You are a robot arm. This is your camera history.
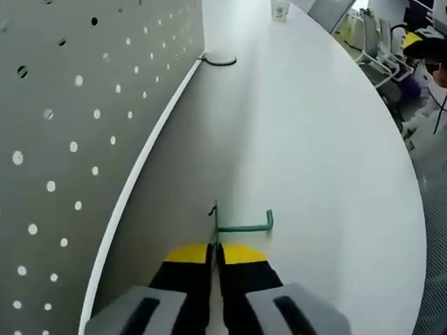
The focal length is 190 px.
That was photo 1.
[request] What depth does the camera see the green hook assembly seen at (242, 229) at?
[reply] Roughly 133mm.
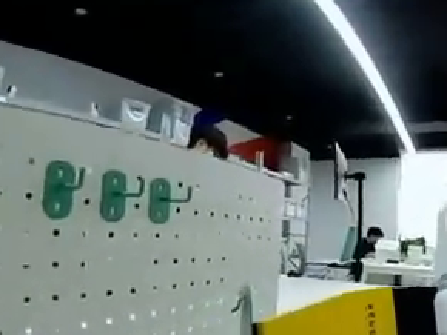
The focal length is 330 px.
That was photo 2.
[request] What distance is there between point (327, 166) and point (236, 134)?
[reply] Roughly 1882mm.
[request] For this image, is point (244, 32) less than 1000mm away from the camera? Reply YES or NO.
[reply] NO.
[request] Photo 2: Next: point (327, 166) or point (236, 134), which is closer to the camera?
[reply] Point (236, 134).
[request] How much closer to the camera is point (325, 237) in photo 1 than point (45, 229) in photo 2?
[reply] 89mm.
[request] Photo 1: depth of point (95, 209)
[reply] Roughly 102mm.
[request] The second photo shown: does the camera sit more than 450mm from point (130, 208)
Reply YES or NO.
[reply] NO.
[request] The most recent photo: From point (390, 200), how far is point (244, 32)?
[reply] Roughly 3924mm.
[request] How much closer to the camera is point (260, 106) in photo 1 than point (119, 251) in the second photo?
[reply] 62mm.
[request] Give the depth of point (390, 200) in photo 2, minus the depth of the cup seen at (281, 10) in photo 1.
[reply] 4658mm.
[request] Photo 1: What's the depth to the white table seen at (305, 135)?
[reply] Roughly 183mm.
